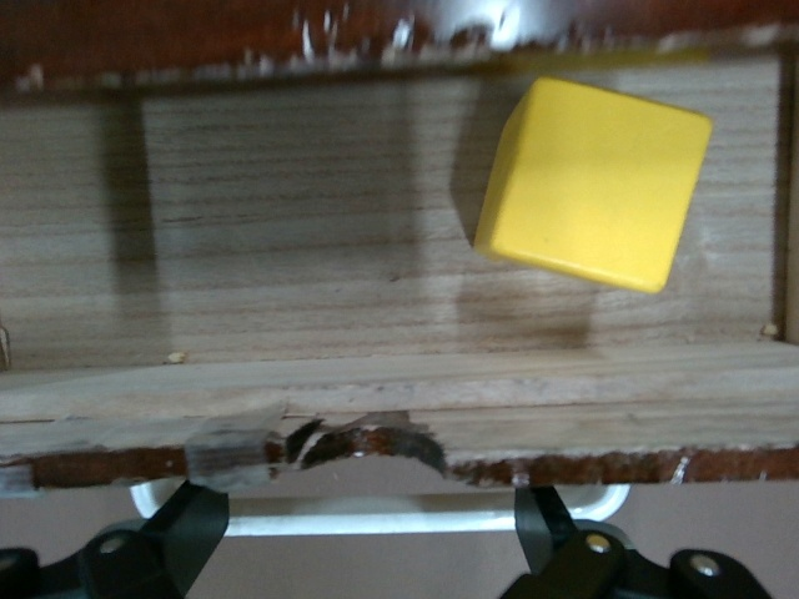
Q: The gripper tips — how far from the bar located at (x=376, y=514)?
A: 25 mm
